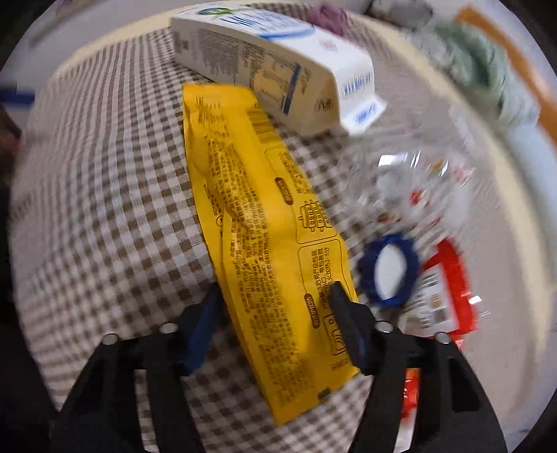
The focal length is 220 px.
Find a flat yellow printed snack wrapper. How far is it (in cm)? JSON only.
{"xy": [265, 244], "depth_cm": 11.5}
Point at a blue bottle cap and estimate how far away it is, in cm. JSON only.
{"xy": [388, 270], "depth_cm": 14.0}
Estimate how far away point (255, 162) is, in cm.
12.9
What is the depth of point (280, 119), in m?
0.16
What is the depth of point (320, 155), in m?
0.16
